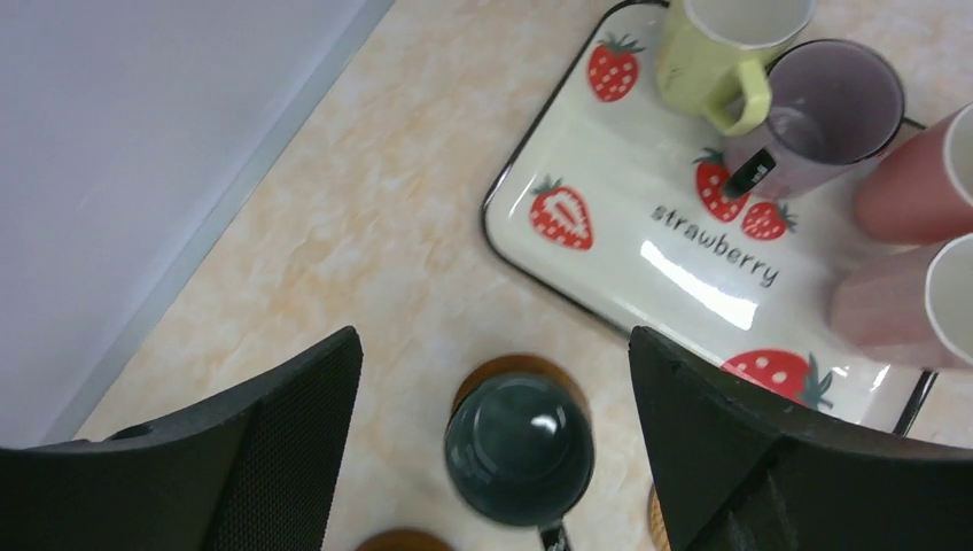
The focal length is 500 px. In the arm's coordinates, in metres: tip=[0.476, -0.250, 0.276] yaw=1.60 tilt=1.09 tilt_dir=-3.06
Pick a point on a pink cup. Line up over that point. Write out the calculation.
Pink cup: at (903, 299)
Going straight down, the gripper lands at: (530, 366)
Offset right in the image ≈ 0.221 m
Offset up in the image ≈ 0.035 m
Image right, in the arm's axes = (cos(yaw), sin(yaw)) = (cos(1.60), sin(1.60)) = (-0.029, 1.000)
Image up, in the arm's axes = (-sin(yaw), cos(yaw)) = (-1.000, -0.029)
Move = offset right * image right + offset up * image up = 0.221 * (-0.029, 1.000) + 0.035 * (-1.000, -0.029) = (-0.041, 0.220) m
Goal = tip + move = (0.476, -0.250) + (-0.041, 0.220) = (0.435, -0.030) m
Length of the move = sqrt((-0.041)^2 + 0.220^2) = 0.224 m
Lined up before moving (within 0.02 m)? 0.224 >= 0.02, so no
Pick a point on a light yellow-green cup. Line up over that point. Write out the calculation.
Light yellow-green cup: at (724, 35)
Going straight down, the gripper lands at: (530, 366)
Offset right in the image ≈ 0.134 m
Offset up in the image ≈ 0.208 m
Image right, in the arm's axes = (cos(yaw), sin(yaw)) = (cos(1.60), sin(1.60)) = (-0.029, 1.000)
Image up, in the arm's axes = (-sin(yaw), cos(yaw)) = (-1.000, -0.029)
Move = offset right * image right + offset up * image up = 0.134 * (-0.029, 1.000) + 0.208 * (-1.000, -0.029) = (-0.212, 0.128) m
Goal = tip + move = (0.476, -0.250) + (-0.212, 0.128) = (0.264, -0.122) m
Length of the move = sqrt((-0.212)^2 + 0.128^2) = 0.248 m
Lined up before moving (within 0.02 m)? 0.248 >= 0.02, so no
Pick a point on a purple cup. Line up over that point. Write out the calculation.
Purple cup: at (832, 123)
Going straight down, the gripper lands at: (530, 366)
Offset right in the image ≈ 0.235 m
Offset up in the image ≈ 0.181 m
Image right, in the arm's axes = (cos(yaw), sin(yaw)) = (cos(1.60), sin(1.60)) = (-0.029, 1.000)
Image up, in the arm's axes = (-sin(yaw), cos(yaw)) = (-1.000, -0.029)
Move = offset right * image right + offset up * image up = 0.235 * (-0.029, 1.000) + 0.181 * (-1.000, -0.029) = (-0.188, 0.230) m
Goal = tip + move = (0.476, -0.250) + (-0.188, 0.230) = (0.288, -0.020) m
Length of the move = sqrt((-0.188)^2 + 0.230^2) = 0.297 m
Lined up before moving (within 0.02 m)? 0.297 >= 0.02, so no
